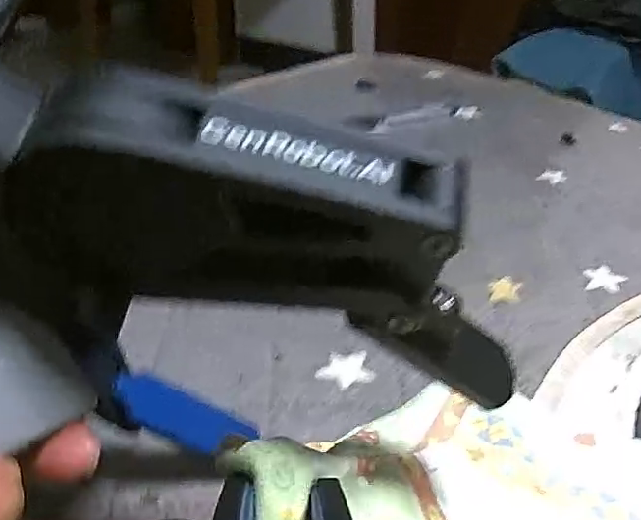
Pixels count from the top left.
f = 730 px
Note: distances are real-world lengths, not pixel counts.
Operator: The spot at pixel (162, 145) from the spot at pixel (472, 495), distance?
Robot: ~16 centimeters
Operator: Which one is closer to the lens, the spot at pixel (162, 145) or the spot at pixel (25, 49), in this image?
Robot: the spot at pixel (162, 145)
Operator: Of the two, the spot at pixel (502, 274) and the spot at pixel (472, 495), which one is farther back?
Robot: the spot at pixel (502, 274)
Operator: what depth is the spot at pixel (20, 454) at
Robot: ~15 centimeters
